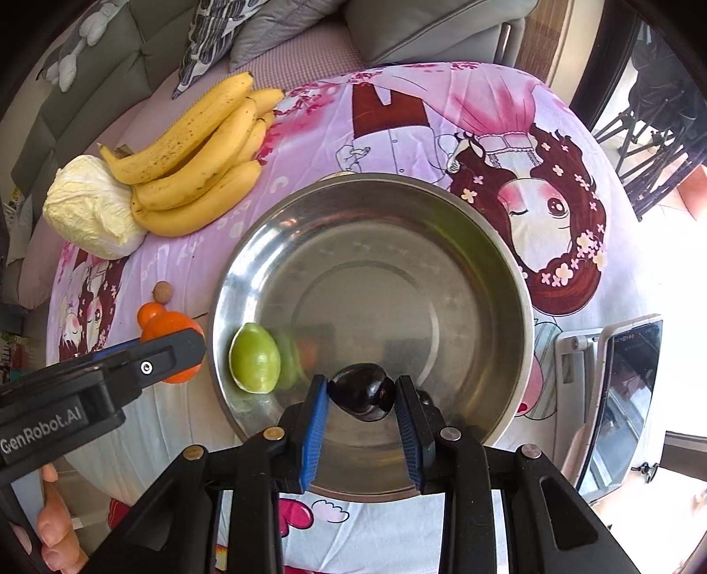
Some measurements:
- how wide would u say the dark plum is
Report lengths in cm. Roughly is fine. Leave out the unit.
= 3
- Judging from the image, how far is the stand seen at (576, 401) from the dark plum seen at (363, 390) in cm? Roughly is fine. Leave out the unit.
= 18
